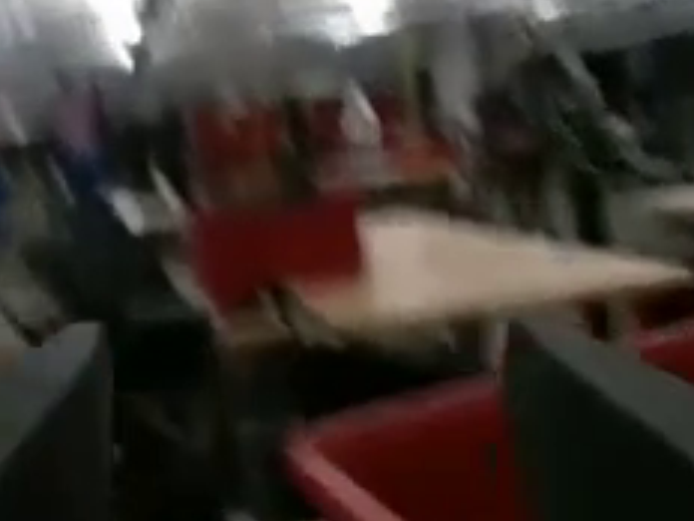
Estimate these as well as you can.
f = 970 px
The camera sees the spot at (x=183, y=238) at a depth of 273.4 cm.
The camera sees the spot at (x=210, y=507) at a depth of 76.0 cm.
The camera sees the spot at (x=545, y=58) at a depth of 476.7 cm.
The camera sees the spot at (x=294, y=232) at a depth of 279.2 cm.
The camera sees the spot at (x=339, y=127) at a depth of 461.6 cm.
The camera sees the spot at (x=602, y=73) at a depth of 475.4 cm.
